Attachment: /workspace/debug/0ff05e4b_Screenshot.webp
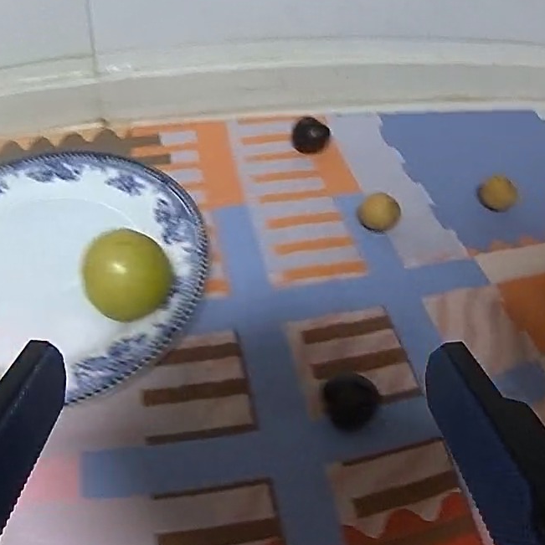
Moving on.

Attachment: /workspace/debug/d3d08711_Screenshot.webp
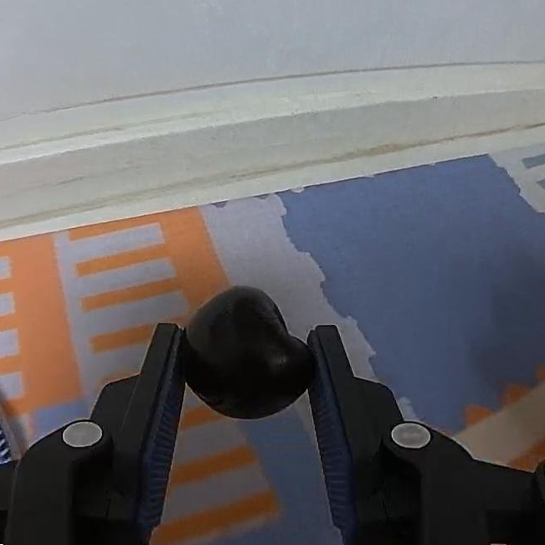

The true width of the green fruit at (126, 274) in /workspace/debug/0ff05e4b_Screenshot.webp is 4.7 cm.
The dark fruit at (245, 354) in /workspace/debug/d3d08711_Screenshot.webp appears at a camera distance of 10.5 cm.
